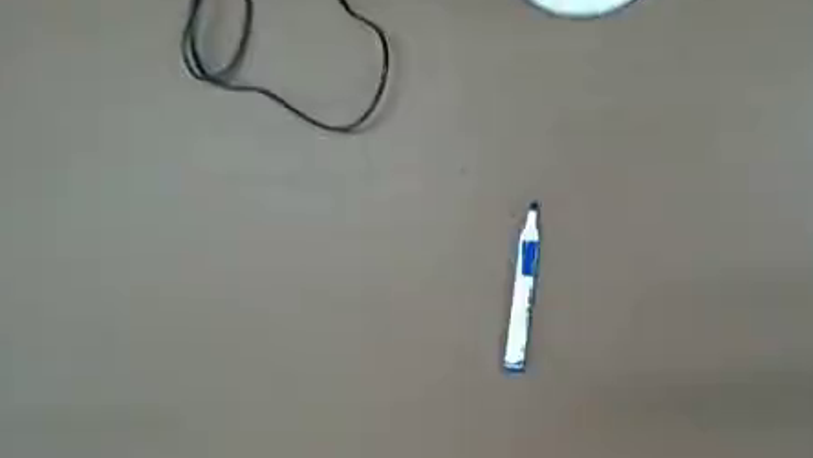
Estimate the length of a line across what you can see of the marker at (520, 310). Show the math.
True span ≈ 13.9 cm
Opposite edges: (513, 372), (534, 201)
Span in the image = √((534 − 513)² + (372 − 201)²) = 172 px
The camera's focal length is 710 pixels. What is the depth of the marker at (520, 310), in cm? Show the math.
Depth = focal length × true span / span in the image = 710 × 13.9 / 172 = 57.4 cm
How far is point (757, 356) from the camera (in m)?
0.579
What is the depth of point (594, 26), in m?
0.544
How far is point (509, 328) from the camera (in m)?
0.580
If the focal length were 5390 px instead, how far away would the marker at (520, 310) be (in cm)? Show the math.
Depth = focal length × true span / span in the image = 5390 × 13.9 / 172 = 435.6 cm
